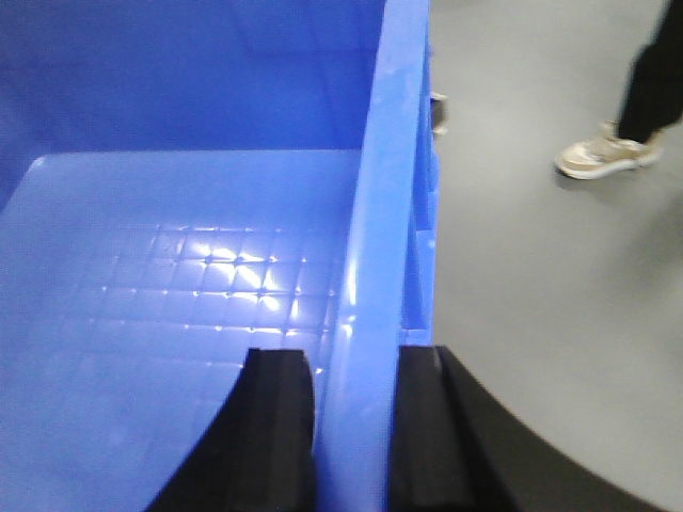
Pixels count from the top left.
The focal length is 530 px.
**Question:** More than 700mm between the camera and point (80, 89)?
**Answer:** nope

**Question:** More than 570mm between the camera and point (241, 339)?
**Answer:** nope

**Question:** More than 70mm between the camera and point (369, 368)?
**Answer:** yep

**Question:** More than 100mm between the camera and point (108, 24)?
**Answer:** yep

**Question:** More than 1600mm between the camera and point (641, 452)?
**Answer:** nope

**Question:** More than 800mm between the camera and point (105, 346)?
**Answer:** nope

